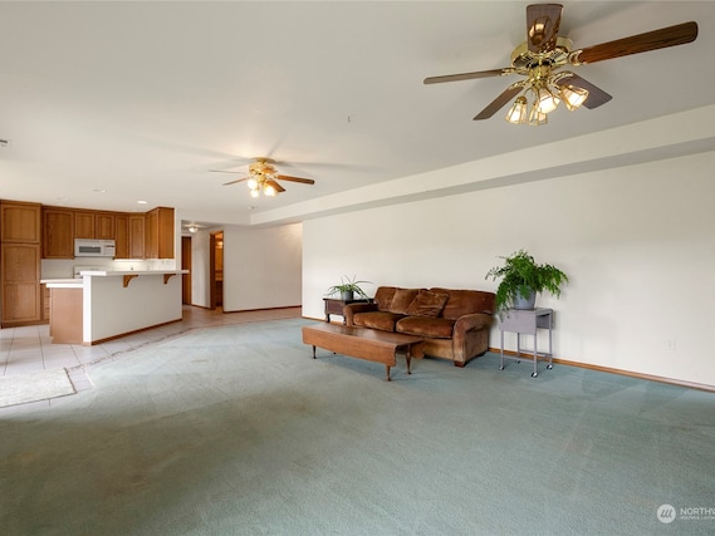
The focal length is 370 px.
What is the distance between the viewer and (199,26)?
1.97 m

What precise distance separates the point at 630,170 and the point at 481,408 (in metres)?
3.08

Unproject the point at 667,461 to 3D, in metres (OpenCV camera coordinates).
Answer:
(1.88, 1.18, 2.28)

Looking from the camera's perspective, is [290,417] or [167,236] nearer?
[290,417]

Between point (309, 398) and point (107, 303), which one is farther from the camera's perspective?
point (107, 303)

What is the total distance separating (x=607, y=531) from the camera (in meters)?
1.68

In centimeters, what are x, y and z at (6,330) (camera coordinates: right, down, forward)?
(-639, 114, 652)

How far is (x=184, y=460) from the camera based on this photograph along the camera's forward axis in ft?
7.28

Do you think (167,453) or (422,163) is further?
(422,163)

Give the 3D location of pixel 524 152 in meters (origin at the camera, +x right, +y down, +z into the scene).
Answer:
(1.88, -1.31, 4.19)

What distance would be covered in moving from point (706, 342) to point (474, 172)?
288 cm

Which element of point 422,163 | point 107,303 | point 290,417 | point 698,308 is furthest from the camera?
point 107,303

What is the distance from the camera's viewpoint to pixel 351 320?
18.1ft

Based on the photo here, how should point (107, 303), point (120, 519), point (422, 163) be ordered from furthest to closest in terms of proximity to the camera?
1. point (107, 303)
2. point (422, 163)
3. point (120, 519)

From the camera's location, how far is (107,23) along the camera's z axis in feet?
6.27

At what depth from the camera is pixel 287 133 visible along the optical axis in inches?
140

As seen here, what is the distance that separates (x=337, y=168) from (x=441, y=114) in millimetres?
1968

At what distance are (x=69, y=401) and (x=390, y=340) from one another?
9.88 feet

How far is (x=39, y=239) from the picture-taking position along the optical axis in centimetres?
724

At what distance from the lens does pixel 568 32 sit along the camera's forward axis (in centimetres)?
212

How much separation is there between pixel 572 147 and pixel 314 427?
3688 millimetres

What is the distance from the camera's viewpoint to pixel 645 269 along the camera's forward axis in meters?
3.97

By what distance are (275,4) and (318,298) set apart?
656 centimetres
